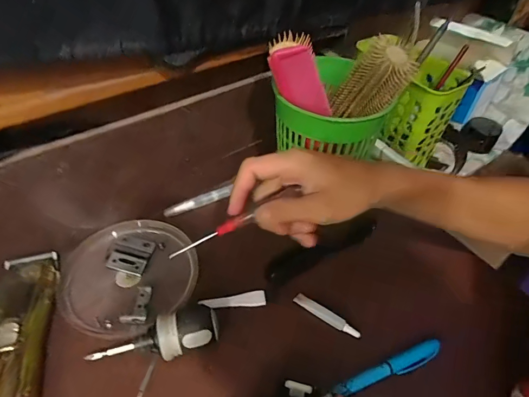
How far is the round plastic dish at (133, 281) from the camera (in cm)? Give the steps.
Edges: (60, 276), (198, 276)
True size ≈ 14.2 cm
Size in pixels = 198 − 60 = 138 px
Focal length ≈ 370 px
Distance = focal length × true size ÷ size in pixels = 370 × 14.2 ÷ 138 = 38.1 cm
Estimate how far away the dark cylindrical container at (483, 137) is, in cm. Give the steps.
Edges: (459, 131), (502, 131)
True size ≈ 6.9 cm
Size in pixels = 502 − 459 = 43 px
Distance = focal length × true size ÷ size in pixels = 370 × 6.9 ÷ 43 = 59.4 cm
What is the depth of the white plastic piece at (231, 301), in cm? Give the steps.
Edges: (198, 304), (265, 293)
True size ≈ 6.7 cm
Size in pixels = √((265 − 198)² + (304 − 293)²) = 68 px
Distance = focal length × true size ÷ size in pixels = 370 × 6.7 ÷ 68 = 36.5 cm
